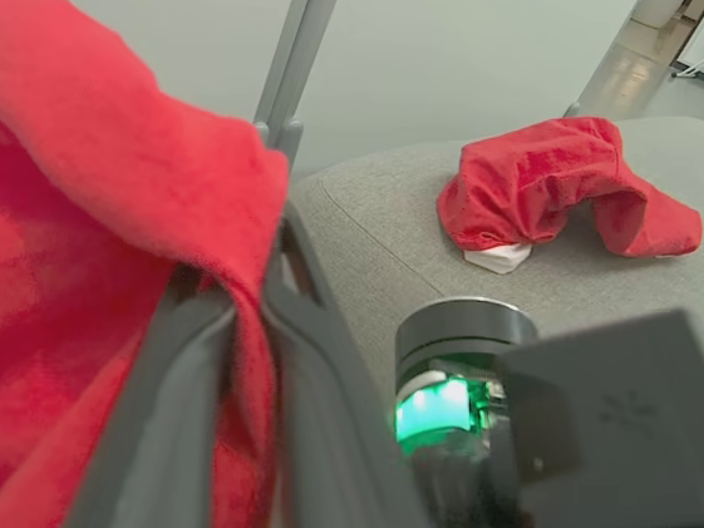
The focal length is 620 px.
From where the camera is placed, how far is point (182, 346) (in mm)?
74

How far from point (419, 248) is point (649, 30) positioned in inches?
198.94

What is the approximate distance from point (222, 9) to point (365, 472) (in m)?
0.675

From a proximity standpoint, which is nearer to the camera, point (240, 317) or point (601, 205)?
point (240, 317)

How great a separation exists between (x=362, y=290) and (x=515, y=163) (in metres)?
0.155

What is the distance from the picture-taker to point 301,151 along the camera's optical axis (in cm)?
92.8

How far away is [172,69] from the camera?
2.143ft

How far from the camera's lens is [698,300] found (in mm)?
546

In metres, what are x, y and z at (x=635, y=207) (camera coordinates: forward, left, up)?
(0.495, -0.206, 0.044)

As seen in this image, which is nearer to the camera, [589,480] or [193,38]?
[589,480]

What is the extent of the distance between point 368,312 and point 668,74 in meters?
4.107

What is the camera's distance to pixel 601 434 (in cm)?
8.2

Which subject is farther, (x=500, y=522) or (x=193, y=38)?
(x=193, y=38)

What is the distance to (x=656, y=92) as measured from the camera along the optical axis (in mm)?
3520

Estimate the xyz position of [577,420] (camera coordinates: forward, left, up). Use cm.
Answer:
(8.5, -2.7, -1.9)

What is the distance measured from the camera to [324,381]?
75 millimetres

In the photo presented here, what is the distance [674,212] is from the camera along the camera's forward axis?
571 mm
